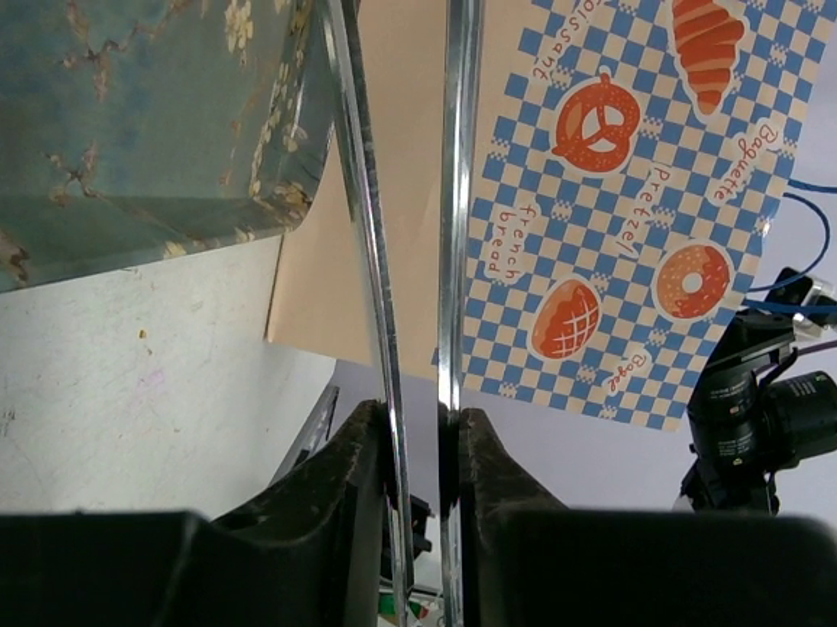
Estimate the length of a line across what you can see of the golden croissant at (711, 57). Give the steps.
Physical size ~ 3.2 cm
Edge pixels: (678, 57), (736, 57)
Size in pixels = 736 - 678 = 58 px
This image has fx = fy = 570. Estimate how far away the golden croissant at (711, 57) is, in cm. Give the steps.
Distance from the camera = focal length * physical size / size in pixels = 570 * 3.2 / 58 = 31.4 cm
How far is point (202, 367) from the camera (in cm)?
24.7
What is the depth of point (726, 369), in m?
0.450
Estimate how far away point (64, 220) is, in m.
0.112
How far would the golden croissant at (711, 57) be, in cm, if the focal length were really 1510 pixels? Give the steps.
Distance from the camera = focal length * physical size / size in pixels = 1510 * 3.2 / 58 = 83.3 cm
